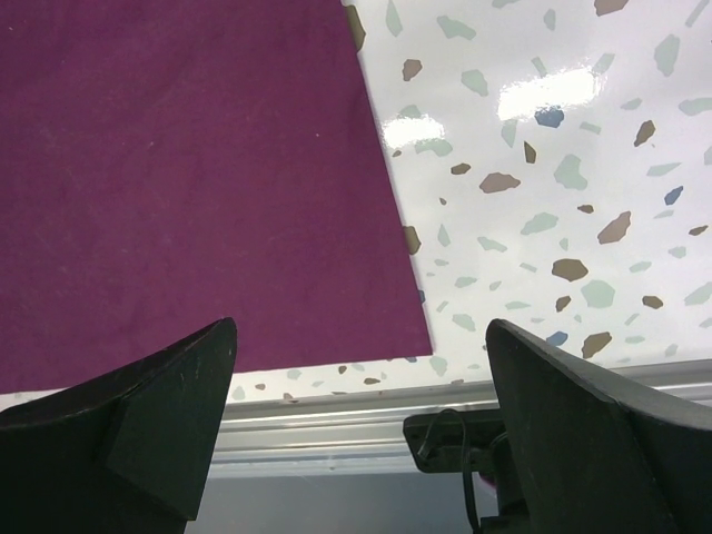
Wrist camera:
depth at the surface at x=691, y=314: 270 mm
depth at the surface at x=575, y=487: 87 mm
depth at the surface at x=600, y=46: 195 mm
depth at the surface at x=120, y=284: 322 mm
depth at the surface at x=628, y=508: 71 mm
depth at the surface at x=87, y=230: 296 mm
